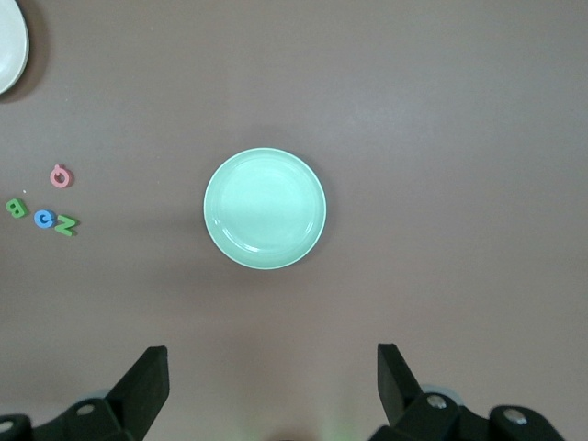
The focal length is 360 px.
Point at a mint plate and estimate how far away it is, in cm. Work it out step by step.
Position in the image: (265, 209)
Opposite edges: (203, 209), (326, 209)
Size in the image = 326 - 203 = 123 px
Real size ~ 20.1 cm
Distance = focal length * real size / size in the image = 360 * 20.1 / 123 = 58.8 cm
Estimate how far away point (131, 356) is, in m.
0.66
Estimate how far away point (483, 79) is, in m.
0.55
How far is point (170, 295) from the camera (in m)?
0.63
